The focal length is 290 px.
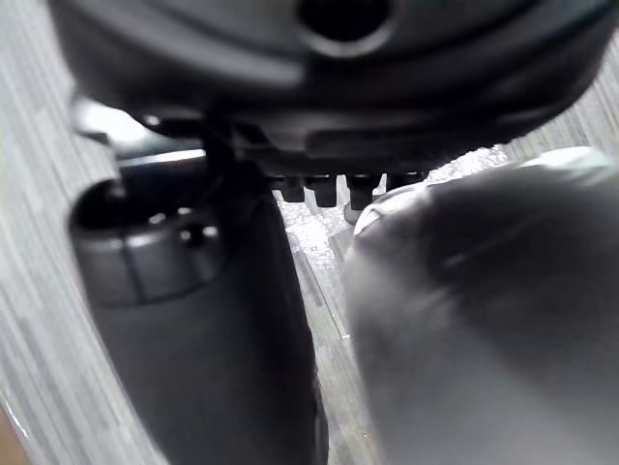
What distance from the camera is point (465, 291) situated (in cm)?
8.0

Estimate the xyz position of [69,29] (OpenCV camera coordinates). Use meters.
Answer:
(-0.036, -0.030, 0.041)

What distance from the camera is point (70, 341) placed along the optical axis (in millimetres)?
730

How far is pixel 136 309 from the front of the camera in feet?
0.154

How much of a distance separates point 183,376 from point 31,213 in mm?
917

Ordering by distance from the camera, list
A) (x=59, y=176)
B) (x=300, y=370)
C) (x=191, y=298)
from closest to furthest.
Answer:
(x=191, y=298), (x=300, y=370), (x=59, y=176)

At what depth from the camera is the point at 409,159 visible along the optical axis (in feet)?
0.214

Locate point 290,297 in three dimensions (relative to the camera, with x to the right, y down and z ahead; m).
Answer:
(-0.006, 0.014, 0.067)

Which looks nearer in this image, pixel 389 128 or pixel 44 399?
pixel 389 128

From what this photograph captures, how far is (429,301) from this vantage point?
0.275ft

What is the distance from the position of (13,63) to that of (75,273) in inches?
19.84

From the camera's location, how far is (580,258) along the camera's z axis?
0.228ft

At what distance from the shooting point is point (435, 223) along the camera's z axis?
92 mm

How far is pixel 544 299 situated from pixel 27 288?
3.343 ft

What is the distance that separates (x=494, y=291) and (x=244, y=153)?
71 mm

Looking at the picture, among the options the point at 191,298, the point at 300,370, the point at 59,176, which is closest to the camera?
the point at 191,298

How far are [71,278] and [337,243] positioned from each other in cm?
65.0

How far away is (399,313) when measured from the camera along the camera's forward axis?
87mm

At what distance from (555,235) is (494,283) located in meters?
0.018

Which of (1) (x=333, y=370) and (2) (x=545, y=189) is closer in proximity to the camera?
(2) (x=545, y=189)

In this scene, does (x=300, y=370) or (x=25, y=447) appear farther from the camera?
(x=25, y=447)

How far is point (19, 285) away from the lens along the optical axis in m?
0.721

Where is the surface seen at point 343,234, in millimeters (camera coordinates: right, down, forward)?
(60, -5, 631)
